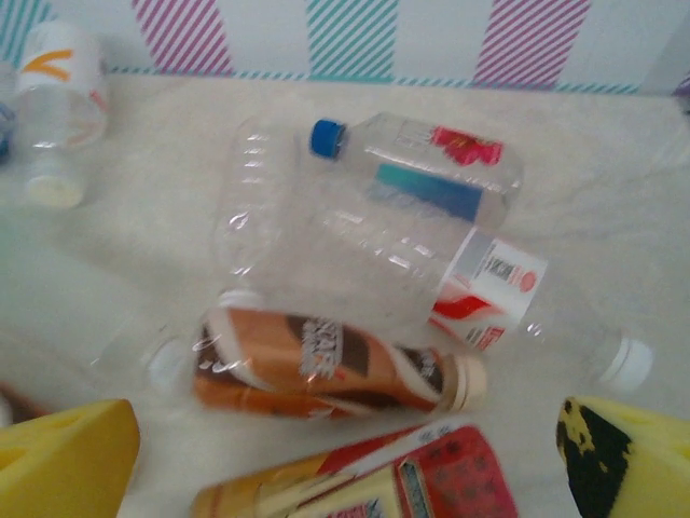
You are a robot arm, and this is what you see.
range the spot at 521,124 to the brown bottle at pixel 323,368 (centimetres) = 31.7
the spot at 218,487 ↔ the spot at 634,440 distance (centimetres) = 18.2
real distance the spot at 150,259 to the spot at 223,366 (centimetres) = 14.8
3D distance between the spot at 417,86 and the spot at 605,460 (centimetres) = 41.6
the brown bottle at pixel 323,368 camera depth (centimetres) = 22.0
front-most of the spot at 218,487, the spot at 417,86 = spot at 218,487
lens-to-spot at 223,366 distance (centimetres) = 21.5
